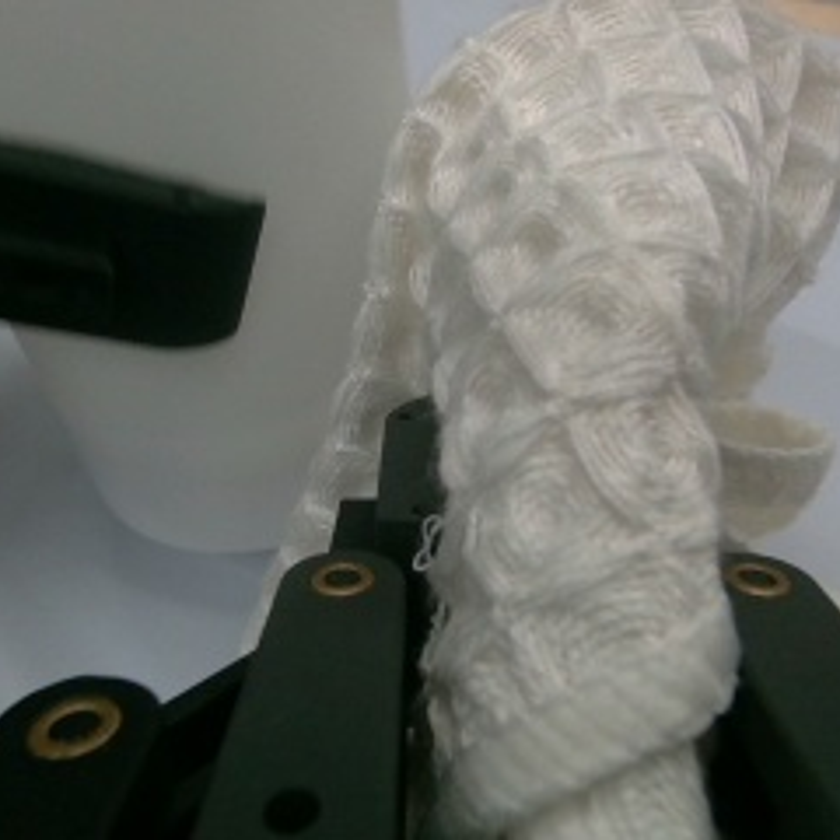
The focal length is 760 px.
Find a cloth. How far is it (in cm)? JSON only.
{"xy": [596, 351], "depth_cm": 6.6}
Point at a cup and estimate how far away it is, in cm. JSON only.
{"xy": [176, 159], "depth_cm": 11.0}
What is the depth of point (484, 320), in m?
0.073
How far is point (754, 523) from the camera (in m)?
0.116
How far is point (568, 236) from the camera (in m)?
0.072
